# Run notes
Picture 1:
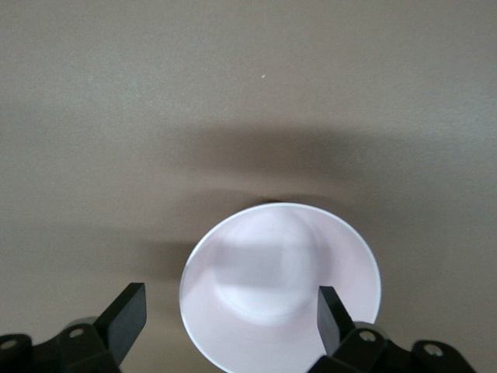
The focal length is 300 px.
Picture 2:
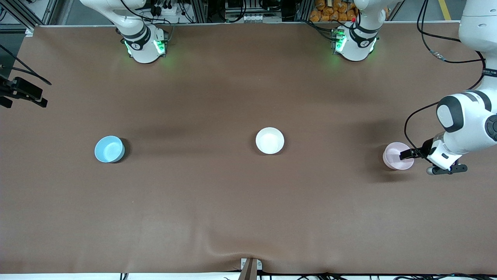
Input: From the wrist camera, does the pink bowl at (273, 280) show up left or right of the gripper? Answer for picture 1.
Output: Right.
